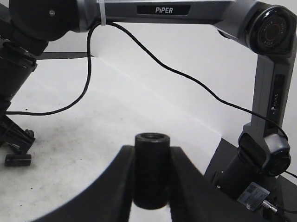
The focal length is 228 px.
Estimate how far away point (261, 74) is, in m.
0.40
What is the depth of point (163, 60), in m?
0.80
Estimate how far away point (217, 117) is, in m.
0.78
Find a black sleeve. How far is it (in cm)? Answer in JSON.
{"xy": [153, 168], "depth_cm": 10.3}
